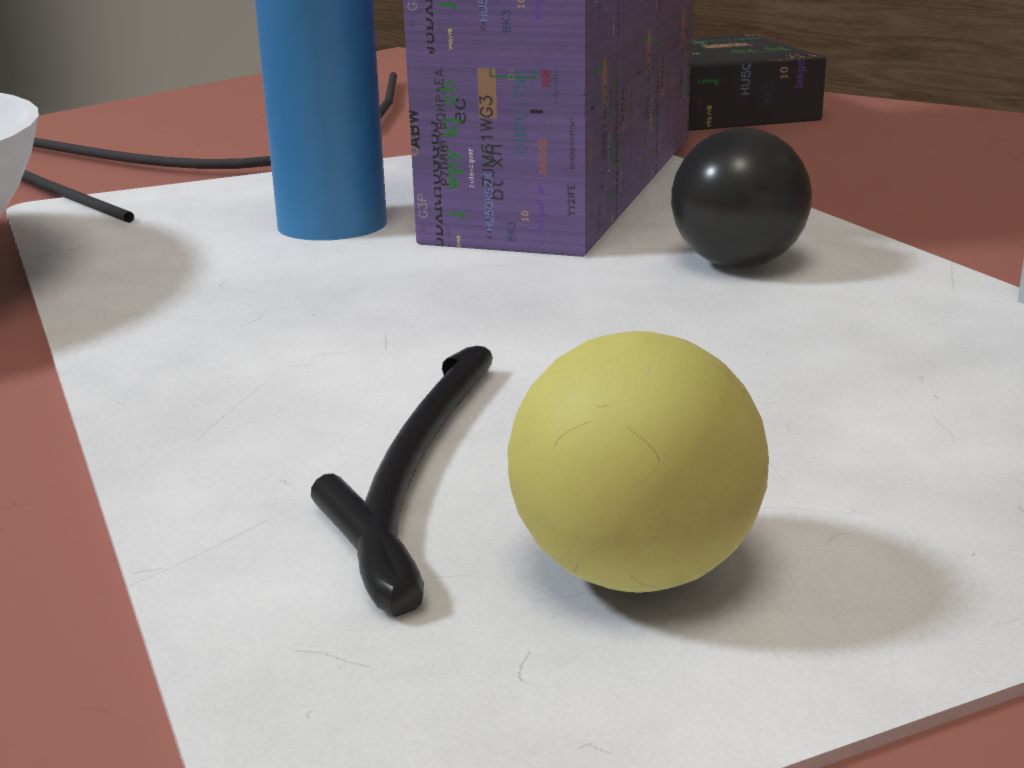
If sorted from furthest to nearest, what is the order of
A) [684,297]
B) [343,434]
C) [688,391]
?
[684,297], [343,434], [688,391]

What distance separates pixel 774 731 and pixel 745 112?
16.45 inches

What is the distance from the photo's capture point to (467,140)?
14.93 inches

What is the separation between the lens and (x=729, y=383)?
19.9cm

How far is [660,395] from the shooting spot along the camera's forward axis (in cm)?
19.1

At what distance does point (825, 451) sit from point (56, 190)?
0.32 metres

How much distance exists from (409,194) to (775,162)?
0.15 m

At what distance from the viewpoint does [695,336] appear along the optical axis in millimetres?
320

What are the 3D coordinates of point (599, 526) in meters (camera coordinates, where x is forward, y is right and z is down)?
(0.192, 0.013, 0.022)

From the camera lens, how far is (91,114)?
0.62 metres

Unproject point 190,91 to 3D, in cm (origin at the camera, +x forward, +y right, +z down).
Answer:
(67.1, -17.0, -15.5)

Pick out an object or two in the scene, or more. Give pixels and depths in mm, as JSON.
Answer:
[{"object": "ball", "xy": [638, 461], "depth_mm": 189}]

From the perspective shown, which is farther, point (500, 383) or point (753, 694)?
point (500, 383)

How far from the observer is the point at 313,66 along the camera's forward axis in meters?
0.38

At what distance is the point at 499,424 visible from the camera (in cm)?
27.5

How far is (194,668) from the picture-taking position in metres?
0.20

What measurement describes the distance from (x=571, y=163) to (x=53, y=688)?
0.23 metres
